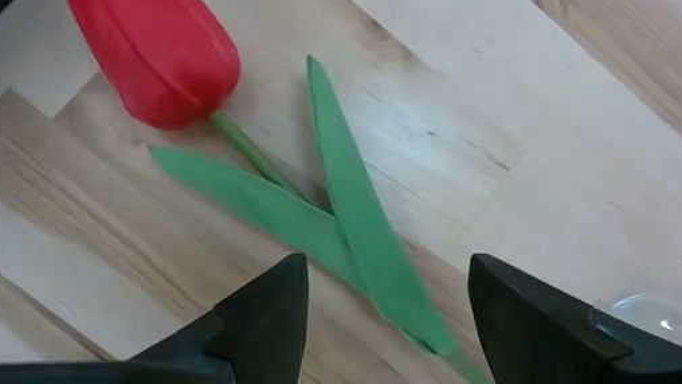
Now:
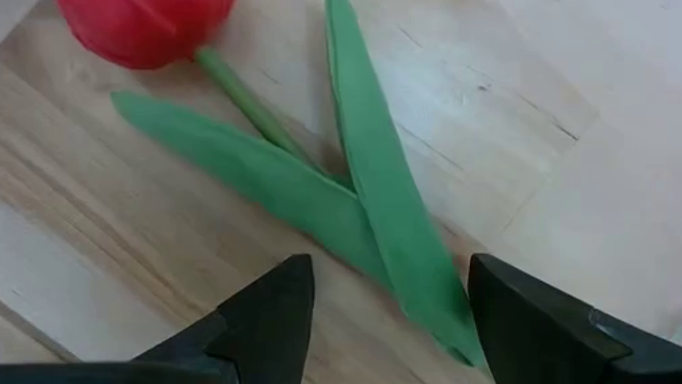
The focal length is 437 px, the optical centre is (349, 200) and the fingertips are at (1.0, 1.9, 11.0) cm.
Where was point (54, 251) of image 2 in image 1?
[95, 270]
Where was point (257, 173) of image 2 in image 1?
[258, 204]
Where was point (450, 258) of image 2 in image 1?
[412, 267]
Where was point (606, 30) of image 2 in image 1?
[526, 87]
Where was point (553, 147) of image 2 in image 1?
[491, 176]
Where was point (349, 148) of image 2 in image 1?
[329, 182]
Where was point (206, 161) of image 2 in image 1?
[219, 196]
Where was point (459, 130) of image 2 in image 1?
[415, 166]
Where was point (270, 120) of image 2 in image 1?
[268, 164]
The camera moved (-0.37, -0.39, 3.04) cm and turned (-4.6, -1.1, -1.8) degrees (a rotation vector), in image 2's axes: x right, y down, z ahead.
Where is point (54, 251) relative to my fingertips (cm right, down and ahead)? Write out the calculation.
In image 1: (95, 270)
Lens distortion: small
Without the rotation = (95, 270) rotated by (4.6, 1.1, 1.8) degrees = (107, 226)
Shift in x = 107 − 54 = 53 px
Pixels from centre = 107 − 349 = -242 px
Depth = (focal length × move right − pixels from centre × move ahead) ÷ shift = (437 × (-0.37) − (-242) × 3.04) ÷ 53 = (-161.69 − (-735.68)) ÷ 53 = 573.99 ÷ 53 = 10.8 cm
Right of the camera = (x − centre x) × depth ÷ focal length = (54 − 349) × 10.8 ÷ 437 = -7.3 cm
Down from the camera = (y − centre y) × depth ÷ focal length = (251 − 200) × 10.8 ÷ 437 = 1.3 cm
Offset = (right, down, depth) − fingertips = (-7.3, 1.3, 10.8) − (1.0, 1.9, 11.0) = (-8.3, -0.6, -0.2) cm
Would the fingertips close on that exact spot? no
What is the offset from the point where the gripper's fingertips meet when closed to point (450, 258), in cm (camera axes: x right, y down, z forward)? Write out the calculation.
In image 1: (412, 267)
Lens distortion: small
Without the rotation = (412, 267) rotated by (4.6, 1.1, 1.8) degrees = (418, 234)
Shift in x = 418 − 450 = -32 px
Pixels from centre = 418 − 349 = 69 px
Depth = (focal length × move right − pixels from centre × move ahead) ÷ shift = (437 × (-0.37) − 69 × 3.04) ÷ (-32) = (-161.69 − 209.76) ÷ (-32) = -371.45 ÷ (-32) = 11.6 cm
Right of the camera = (x − centre x) × depth ÷ focal length = (450 − 349) × 11.6 ÷ 437 = 2.7 cm
Down from the camera = (y − centre y) × depth ÷ focal length = (258 − 200) × 11.6 ÷ 437 = 1.5 cm
Offset = (right, down, depth) − fingertips = (2.7, 1.5, 11.6) − (1.0, 1.9, 11.0) = (1.7, -0.4, 0.6) cm
Would the fingertips close on that exact spot? maybe
